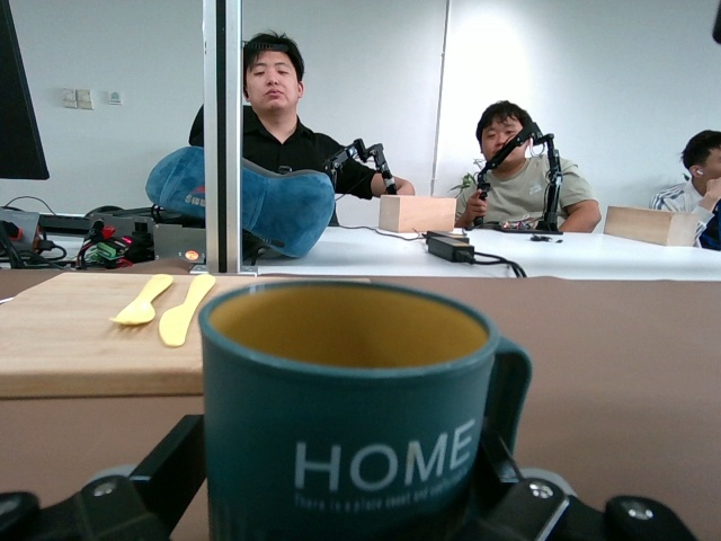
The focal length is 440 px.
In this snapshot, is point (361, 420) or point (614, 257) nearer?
point (361, 420)

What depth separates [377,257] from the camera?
2.584 feet

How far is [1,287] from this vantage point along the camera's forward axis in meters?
0.449

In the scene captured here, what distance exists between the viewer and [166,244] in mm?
634

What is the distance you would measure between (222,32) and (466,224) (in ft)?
3.415

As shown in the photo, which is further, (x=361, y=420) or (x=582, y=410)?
(x=582, y=410)

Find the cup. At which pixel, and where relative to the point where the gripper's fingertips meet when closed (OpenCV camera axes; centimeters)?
(348,417), offset (0.7, -3.4, -7.7)

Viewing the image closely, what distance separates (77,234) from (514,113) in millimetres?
1424

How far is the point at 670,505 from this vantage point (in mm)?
192

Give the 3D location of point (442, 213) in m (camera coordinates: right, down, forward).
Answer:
(0.222, -0.175, 1.241)

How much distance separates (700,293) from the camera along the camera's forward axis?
0.614m

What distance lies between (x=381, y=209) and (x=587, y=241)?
22.79 inches

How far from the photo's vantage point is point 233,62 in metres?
0.477

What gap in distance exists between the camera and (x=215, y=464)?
0.339 feet

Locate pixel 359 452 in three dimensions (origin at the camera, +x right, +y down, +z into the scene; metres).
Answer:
(-0.001, 0.036, 0.089)

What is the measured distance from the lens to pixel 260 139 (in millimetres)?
1437

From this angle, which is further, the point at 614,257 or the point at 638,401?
the point at 614,257

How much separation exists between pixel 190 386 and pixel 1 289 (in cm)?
33.0
